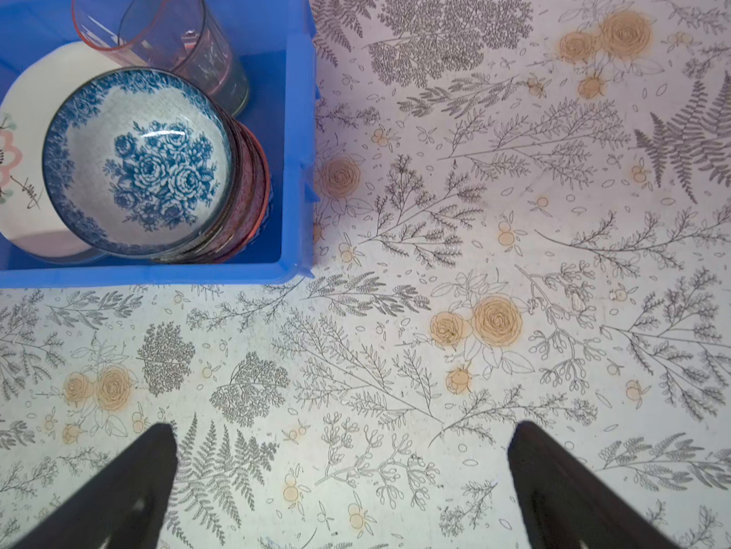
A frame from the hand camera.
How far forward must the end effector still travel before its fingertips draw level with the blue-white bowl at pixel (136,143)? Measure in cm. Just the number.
21.0

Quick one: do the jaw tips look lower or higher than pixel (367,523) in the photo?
higher

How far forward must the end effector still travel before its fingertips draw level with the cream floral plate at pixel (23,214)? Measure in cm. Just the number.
26.4

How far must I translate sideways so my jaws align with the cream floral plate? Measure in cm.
left by 30.9

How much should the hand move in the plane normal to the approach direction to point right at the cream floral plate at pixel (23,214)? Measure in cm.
left by 30.9, down by 4.6

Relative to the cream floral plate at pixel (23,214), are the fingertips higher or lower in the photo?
lower

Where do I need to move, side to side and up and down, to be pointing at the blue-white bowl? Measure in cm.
left by 15.3, up by 2.9

